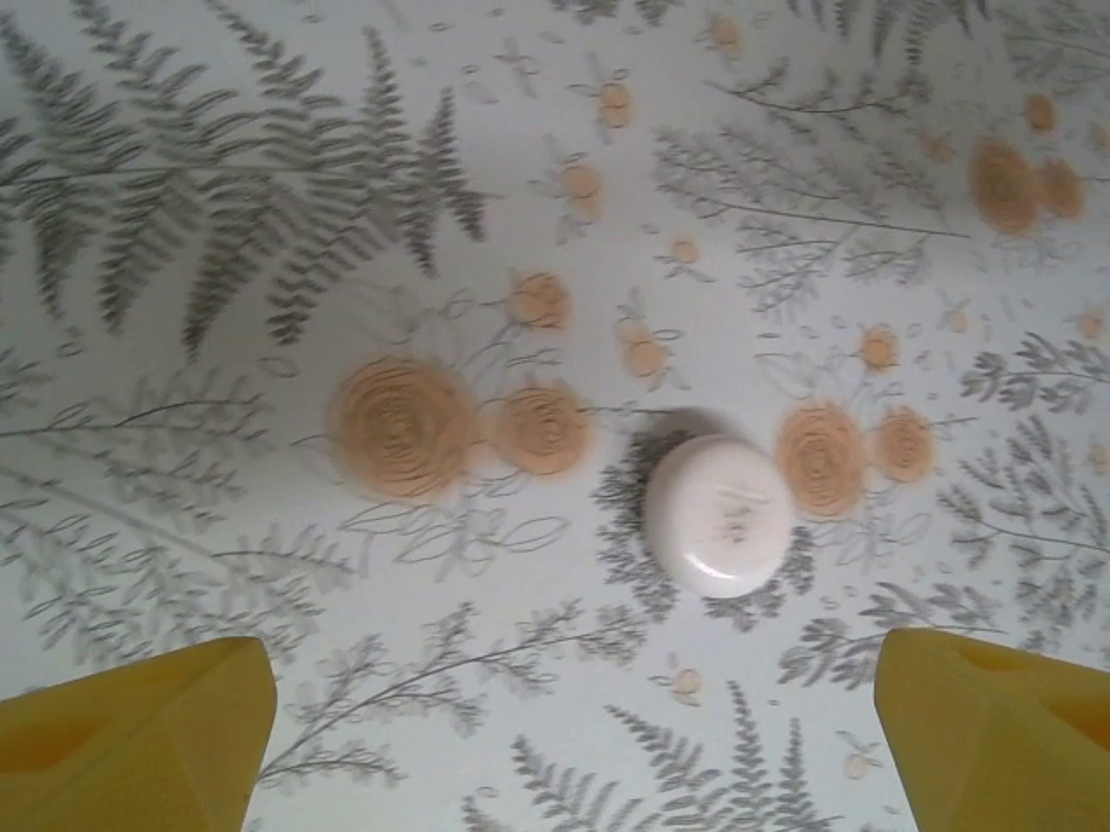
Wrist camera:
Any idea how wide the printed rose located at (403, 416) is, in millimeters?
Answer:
About 38 millimeters
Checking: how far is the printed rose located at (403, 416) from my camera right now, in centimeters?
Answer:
About 18.8 centimeters
